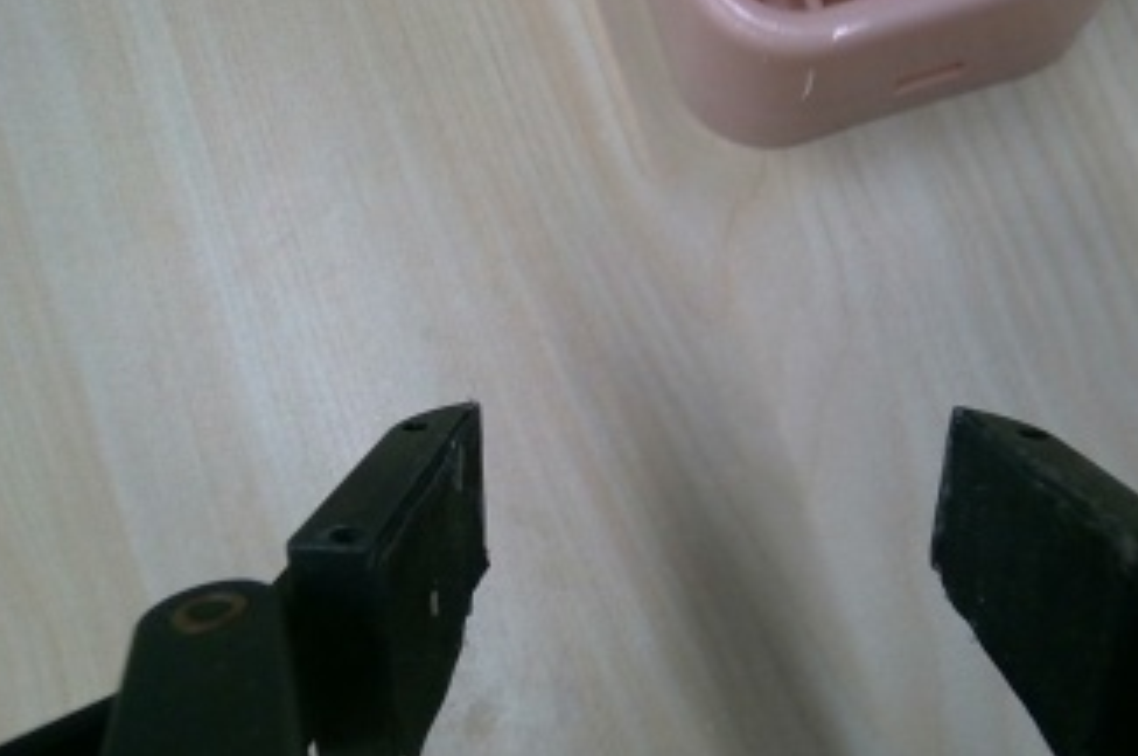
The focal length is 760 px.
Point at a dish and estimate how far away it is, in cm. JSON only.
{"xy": [873, 47], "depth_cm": 12.4}
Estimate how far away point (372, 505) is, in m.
0.072
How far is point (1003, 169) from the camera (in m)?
0.152
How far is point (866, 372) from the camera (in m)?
0.149
